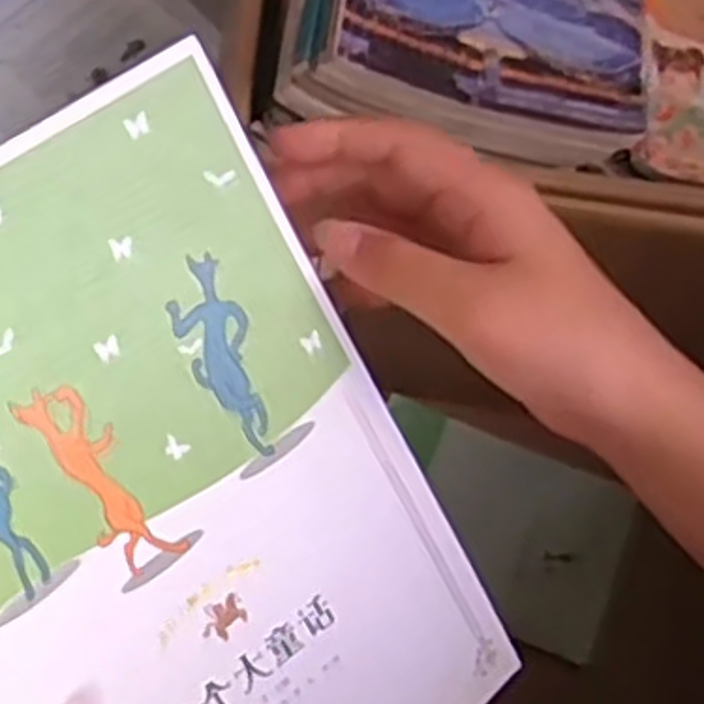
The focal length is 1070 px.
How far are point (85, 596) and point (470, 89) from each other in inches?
16.74

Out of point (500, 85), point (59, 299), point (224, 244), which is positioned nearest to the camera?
point (59, 299)

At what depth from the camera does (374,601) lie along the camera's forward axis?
350 millimetres

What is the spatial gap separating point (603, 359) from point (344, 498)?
89 mm

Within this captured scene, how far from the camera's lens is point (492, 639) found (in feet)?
1.238

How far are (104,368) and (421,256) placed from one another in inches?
4.01

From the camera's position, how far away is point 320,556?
0.339 m

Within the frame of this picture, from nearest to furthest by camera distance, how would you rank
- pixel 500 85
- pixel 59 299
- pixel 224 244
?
pixel 59 299
pixel 224 244
pixel 500 85

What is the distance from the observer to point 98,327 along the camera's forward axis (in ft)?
0.976

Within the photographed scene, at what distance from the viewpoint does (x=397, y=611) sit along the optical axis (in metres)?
0.355

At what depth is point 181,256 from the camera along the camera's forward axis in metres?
0.312

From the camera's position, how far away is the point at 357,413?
0.346 meters

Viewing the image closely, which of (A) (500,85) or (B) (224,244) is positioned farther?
(A) (500,85)

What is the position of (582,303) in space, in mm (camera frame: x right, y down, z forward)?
(66, -14, 328)

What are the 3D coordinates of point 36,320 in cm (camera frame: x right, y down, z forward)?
(-8.7, -0.9, 28.7)

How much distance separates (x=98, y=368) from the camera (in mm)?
298

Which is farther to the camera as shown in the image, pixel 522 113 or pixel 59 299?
pixel 522 113

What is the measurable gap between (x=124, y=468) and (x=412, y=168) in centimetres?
12.6

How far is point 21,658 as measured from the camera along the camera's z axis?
287 millimetres

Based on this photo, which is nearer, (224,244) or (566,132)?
(224,244)

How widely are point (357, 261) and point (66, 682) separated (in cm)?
15.2

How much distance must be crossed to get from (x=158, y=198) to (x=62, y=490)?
0.089 metres

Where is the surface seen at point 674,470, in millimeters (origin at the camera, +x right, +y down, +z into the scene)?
(96, 36, 342)
